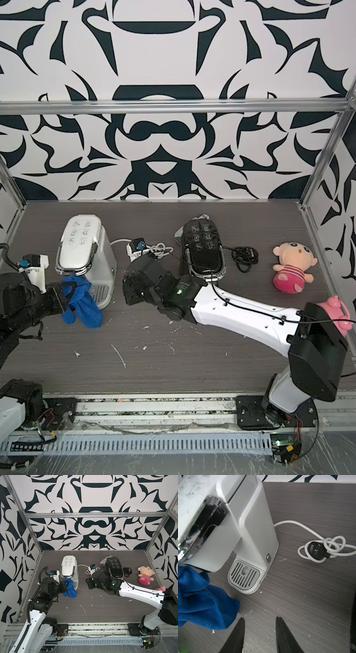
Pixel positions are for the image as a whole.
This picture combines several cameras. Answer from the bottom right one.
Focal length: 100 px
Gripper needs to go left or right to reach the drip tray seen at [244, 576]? left
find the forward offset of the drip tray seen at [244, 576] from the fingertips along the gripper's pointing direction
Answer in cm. 19.5 cm
